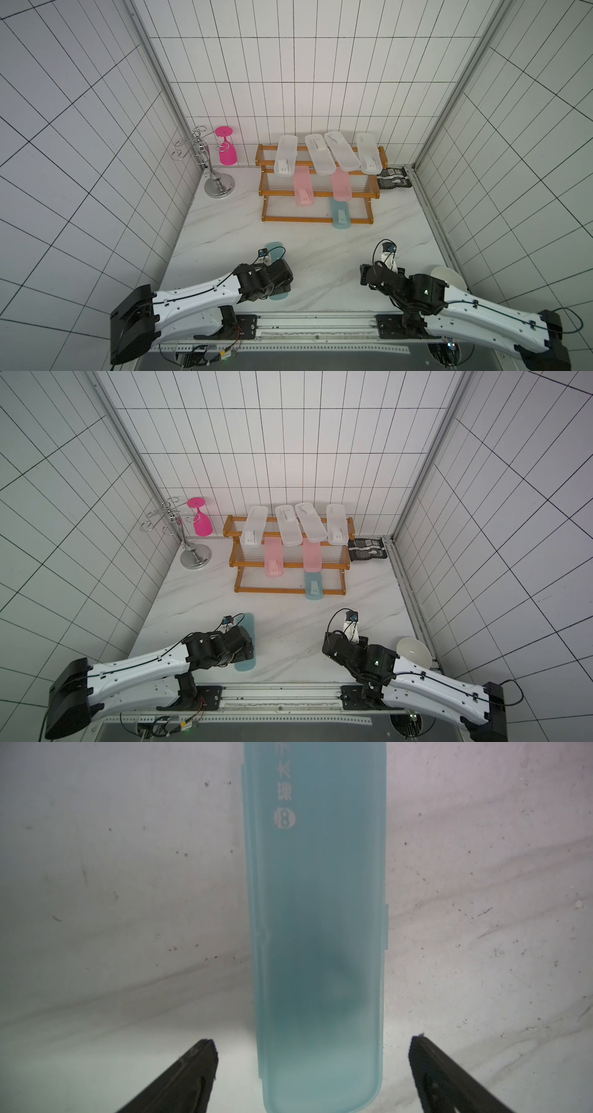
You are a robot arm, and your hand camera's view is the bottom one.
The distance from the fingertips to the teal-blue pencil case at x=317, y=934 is 56 mm.
